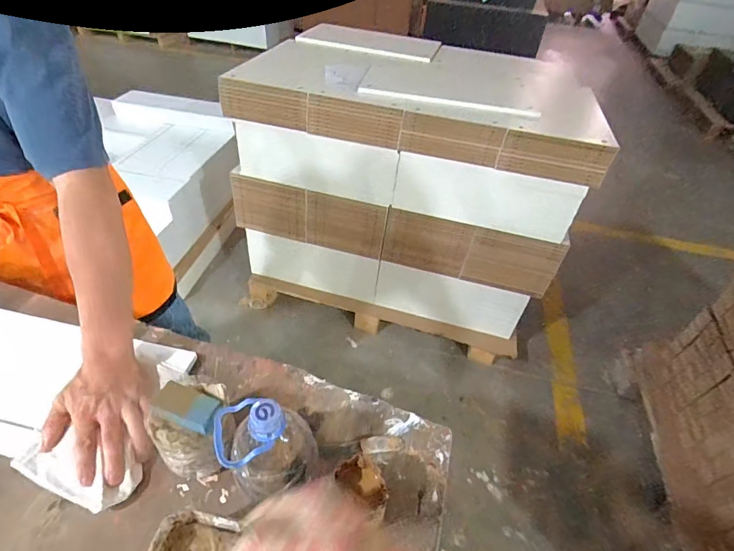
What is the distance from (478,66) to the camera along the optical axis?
1534mm

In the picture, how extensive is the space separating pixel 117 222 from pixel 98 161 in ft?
0.36

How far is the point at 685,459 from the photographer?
4.424ft

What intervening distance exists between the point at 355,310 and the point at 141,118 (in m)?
1.69

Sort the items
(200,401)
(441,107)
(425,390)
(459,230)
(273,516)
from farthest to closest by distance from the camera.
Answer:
(425,390) → (459,230) → (441,107) → (200,401) → (273,516)

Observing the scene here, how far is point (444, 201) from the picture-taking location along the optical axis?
138.0 cm

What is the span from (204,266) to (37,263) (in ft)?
4.01

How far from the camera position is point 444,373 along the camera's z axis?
159.8 cm

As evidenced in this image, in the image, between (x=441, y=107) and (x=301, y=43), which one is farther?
(x=301, y=43)

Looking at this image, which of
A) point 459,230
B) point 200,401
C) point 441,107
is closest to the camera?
point 200,401

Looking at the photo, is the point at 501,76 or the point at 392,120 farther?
the point at 501,76

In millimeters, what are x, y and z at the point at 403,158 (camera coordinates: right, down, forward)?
(117, -373, 1327)

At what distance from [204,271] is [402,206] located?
108.1 cm

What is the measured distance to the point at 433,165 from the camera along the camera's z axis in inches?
51.56

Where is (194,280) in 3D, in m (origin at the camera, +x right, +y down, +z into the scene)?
(-0.807, 0.024, 1.932)

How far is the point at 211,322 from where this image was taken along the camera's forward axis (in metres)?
1.81

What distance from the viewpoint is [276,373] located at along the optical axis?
0.61 meters

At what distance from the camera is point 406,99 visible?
4.186 feet

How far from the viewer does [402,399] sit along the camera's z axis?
160.2 centimetres

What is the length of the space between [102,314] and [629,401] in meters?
1.79

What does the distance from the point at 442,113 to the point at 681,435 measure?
1.32 m

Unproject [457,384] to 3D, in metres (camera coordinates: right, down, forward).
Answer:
(0.347, 0.417, 1.584)

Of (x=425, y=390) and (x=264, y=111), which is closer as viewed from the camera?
(x=264, y=111)
